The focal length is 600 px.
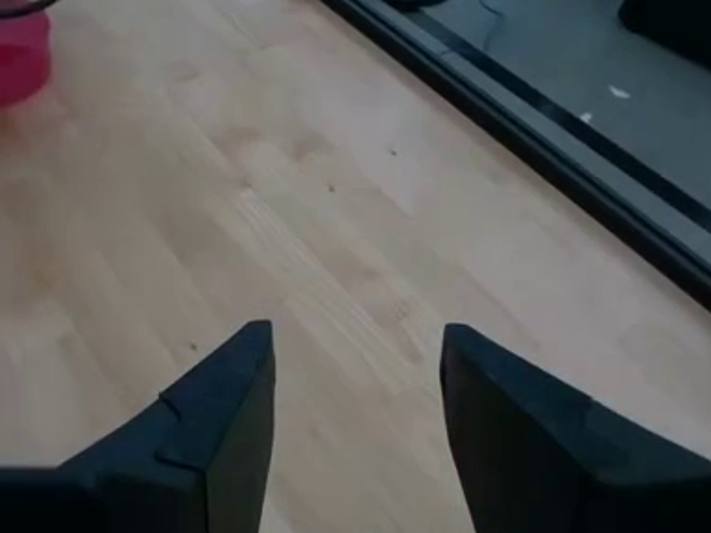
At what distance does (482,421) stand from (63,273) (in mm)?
406

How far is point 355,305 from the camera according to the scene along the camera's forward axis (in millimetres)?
441

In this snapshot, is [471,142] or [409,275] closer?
[409,275]

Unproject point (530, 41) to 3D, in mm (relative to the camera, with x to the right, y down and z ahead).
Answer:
(552, -716, 1939)

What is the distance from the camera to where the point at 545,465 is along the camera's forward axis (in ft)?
0.226

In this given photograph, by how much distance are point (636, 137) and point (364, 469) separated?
1640mm

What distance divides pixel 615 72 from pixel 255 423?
207.6cm

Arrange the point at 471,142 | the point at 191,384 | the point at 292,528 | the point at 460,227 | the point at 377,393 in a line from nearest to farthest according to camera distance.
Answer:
the point at 191,384, the point at 292,528, the point at 377,393, the point at 460,227, the point at 471,142

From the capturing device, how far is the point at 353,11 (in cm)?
62.5

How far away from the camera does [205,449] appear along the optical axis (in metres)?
0.064

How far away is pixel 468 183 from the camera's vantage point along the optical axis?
0.525 meters

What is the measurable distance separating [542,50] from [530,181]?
1.570 m

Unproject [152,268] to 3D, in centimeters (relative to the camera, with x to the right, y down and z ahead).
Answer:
(-15.0, 0.1, 43.3)

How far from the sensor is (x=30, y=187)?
45.8 cm

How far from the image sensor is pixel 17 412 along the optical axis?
0.361 metres

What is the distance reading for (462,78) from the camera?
1.889ft

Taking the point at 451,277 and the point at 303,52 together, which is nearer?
the point at 451,277

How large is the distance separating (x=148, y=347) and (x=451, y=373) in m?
0.338

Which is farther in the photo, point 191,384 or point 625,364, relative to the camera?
point 625,364

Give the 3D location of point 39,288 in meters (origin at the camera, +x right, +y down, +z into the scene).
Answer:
(-0.226, 0.016, 0.410)

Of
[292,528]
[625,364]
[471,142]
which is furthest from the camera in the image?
[471,142]

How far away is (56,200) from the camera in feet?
1.491

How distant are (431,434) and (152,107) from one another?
1.203ft
